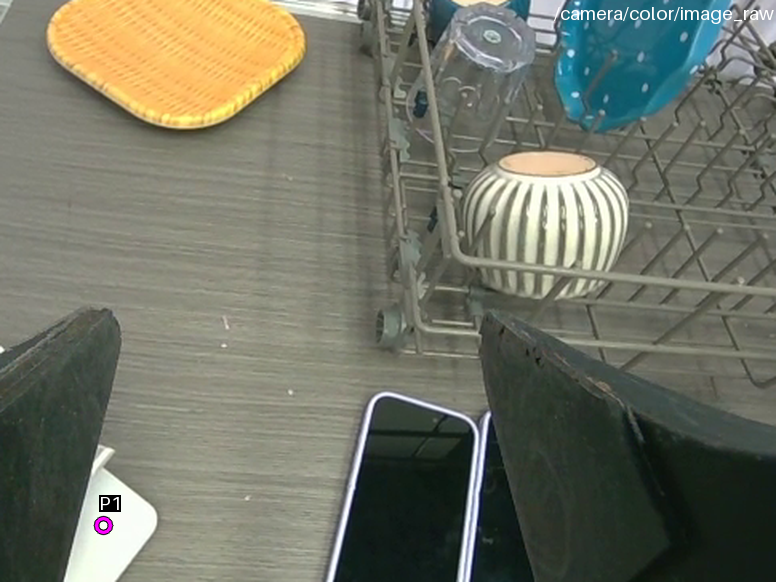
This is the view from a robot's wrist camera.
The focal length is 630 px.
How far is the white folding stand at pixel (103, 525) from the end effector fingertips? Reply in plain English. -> Estimated at 0.265 m.
